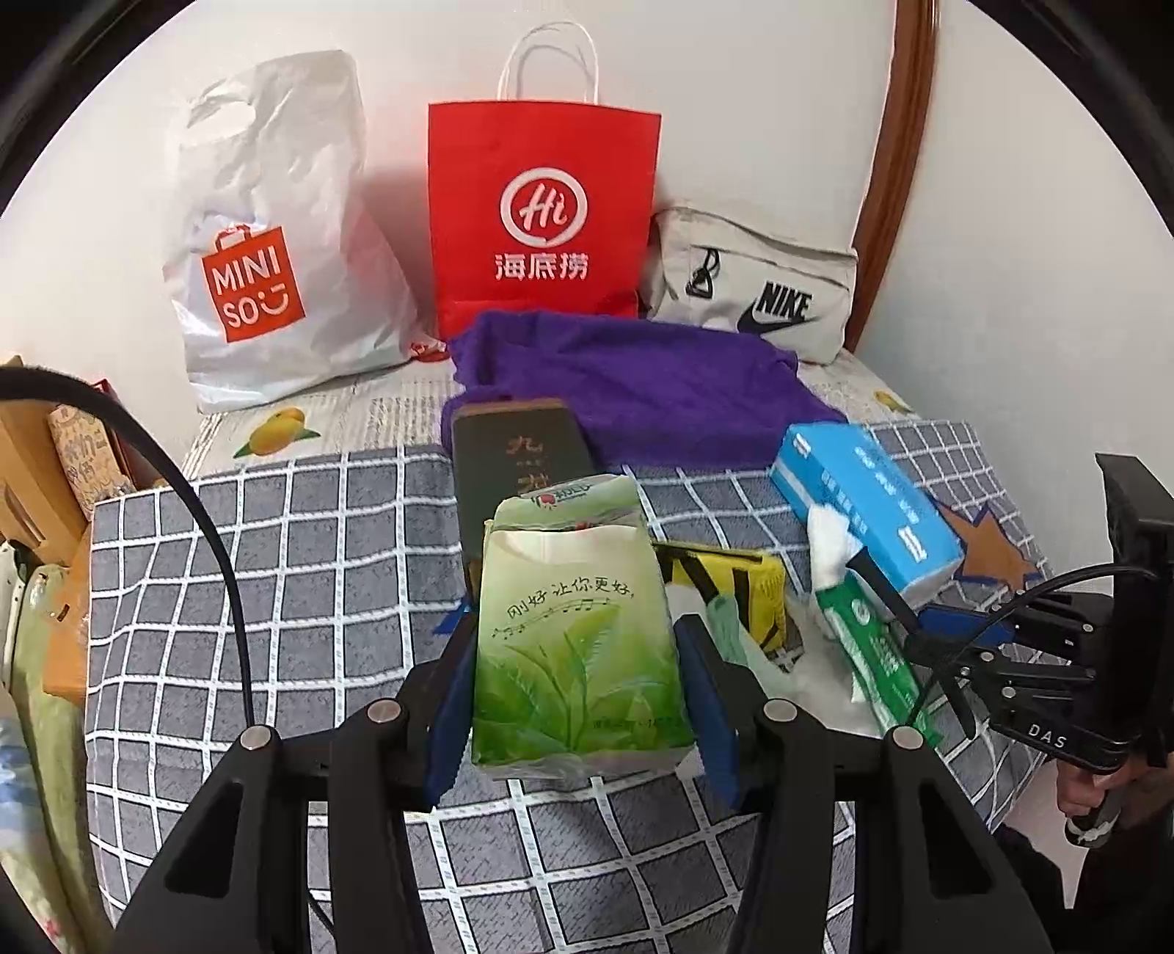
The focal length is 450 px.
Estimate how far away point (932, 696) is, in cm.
21.9
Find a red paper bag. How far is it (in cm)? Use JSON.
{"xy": [540, 194], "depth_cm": 35.8}
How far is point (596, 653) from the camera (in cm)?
10.0
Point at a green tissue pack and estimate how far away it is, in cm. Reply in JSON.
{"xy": [577, 677], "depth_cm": 9.7}
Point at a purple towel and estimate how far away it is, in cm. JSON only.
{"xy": [666, 395], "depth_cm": 41.2}
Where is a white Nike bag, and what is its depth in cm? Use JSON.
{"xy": [723, 273], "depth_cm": 45.6}
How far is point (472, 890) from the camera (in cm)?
14.0
